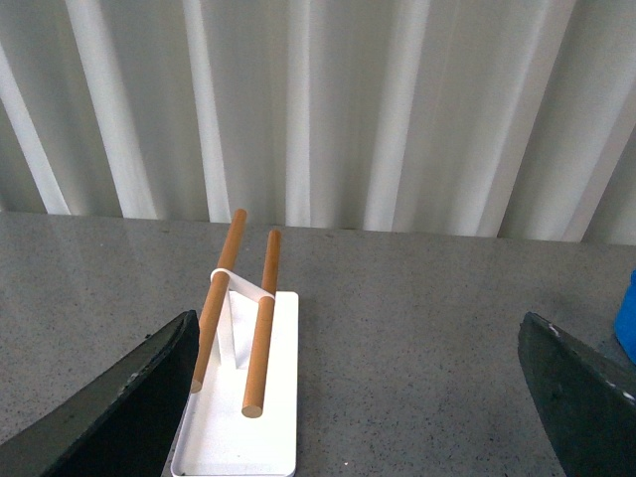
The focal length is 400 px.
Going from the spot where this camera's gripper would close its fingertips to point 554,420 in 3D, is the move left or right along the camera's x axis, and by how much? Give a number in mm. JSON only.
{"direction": "right", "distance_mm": 43}

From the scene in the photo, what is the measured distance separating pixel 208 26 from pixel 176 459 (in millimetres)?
508

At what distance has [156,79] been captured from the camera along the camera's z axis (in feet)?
1.960

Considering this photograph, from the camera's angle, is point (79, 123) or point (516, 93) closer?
point (516, 93)

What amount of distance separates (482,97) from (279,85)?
304 millimetres

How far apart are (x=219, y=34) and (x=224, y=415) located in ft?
1.564

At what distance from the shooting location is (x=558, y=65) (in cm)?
57.0

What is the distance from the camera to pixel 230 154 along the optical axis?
2.071 ft

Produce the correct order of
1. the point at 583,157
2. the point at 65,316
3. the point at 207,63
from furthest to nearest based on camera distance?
the point at 583,157 > the point at 207,63 > the point at 65,316

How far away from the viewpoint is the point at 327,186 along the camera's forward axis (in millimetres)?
659

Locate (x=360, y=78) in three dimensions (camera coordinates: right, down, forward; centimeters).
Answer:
(6.2, -24.4, 57.9)

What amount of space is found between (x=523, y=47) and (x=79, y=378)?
0.680m

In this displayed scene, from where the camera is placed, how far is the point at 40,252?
2.025 feet

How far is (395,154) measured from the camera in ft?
2.029

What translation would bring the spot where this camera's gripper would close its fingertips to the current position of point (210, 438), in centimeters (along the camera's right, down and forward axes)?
(-10.6, 15.4, 25.5)

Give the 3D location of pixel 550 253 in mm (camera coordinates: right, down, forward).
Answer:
(393, 16, 666)

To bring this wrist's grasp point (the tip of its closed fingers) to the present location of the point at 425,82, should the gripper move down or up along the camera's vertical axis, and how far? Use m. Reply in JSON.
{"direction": "up", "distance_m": 0.252}

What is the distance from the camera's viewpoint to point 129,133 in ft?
2.021

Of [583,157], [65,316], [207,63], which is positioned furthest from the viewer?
[583,157]

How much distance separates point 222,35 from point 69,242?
0.411 m

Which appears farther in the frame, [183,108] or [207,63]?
[183,108]

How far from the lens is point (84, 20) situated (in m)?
0.524

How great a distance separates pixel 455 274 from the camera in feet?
1.980

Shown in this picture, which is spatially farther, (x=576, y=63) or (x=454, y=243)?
(x=454, y=243)

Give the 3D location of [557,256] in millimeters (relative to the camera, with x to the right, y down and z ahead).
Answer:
(401, 21, 658)

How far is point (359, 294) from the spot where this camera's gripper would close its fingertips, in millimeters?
456

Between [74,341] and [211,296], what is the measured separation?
0.837ft
